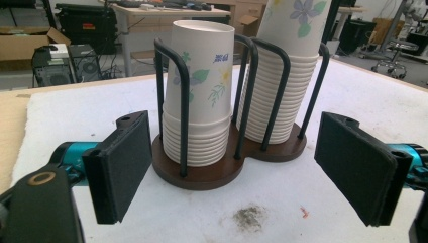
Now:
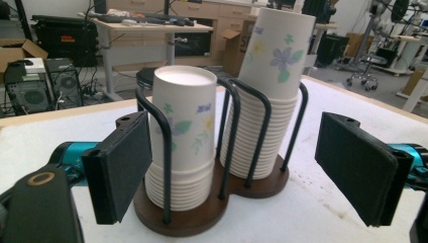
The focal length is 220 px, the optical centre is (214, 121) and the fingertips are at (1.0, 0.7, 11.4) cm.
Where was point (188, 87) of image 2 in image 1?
[206, 33]
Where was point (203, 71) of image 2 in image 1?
[220, 25]
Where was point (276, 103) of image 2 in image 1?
[295, 60]
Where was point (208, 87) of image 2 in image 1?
[225, 35]
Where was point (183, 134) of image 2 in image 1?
[200, 83]
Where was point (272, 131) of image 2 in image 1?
[290, 91]
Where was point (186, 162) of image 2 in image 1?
[203, 114]
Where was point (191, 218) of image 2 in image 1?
[207, 173]
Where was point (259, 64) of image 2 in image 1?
[279, 18]
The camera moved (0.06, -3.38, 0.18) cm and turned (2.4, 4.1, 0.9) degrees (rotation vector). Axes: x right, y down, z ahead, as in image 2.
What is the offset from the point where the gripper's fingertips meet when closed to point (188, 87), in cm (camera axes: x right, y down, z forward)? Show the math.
Match in image 1: (206, 33)
Lens distortion: small
Without the rotation = (206, 33) rotated by (-2.4, -4.1, -0.9) degrees = (189, 43)
Parallax in y = 43 − 87 = -44 px
Pixels from centre = 43 − 121 = -78 px
Depth = (focal length × move down − pixels from centre × move ahead) ÷ parallax = (220 × (-3.38) − (-78) × 0.18) ÷ (-44) = (-743.6 − (-14.04)) ÷ (-44) = -729.56 ÷ (-44) = 16.6 cm
Right of the camera = (x − centre x) × depth ÷ focal length = (188 − 214) × 16.6 ÷ 220 = -2.0 cm
Down from the camera = (y − centre y) × depth ÷ focal length = (87 − 121) × 16.6 ÷ 220 = -2.6 cm
From the fingertips = (right, down, depth) − fingertips = (-2.0, -2.6, 16.6) − (1.0, 0.7, 11.4) = (-3.0, -3.3, 5.2) cm
Is that point where the fingertips would close? no
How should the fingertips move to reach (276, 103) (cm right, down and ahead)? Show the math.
Match in image 1: (295, 60)
Lens distortion: small
Without the rotation = (295, 60) rotated by (-2.4, -4.1, -0.9) degrees = (276, 70)
Parallax in y = 70 − 103 = -33 px
Pixels from centre = 70 − 121 = -51 px
Depth = (focal length × move down − pixels from centre × move ahead) ÷ parallax = (220 × (-3.38) − (-51) × 0.18) ÷ (-33) = (-743.6 − (-9.18)) ÷ (-33) = -734.42 ÷ (-33) = 22.3 cm
Right of the camera = (x − centre x) × depth ÷ focal length = (276 − 214) × 22.3 ÷ 220 = 6.3 cm
Down from the camera = (y − centre y) × depth ÷ focal length = (103 − 121) × 22.3 ÷ 220 = -1.8 cm
From the fingertips = (right, down, depth) − fingertips = (6.3, -1.8, 22.3) − (1.0, 0.7, 11.4) = (5.3, -2.5, 10.9) cm
Is that point where the fingertips would close? no
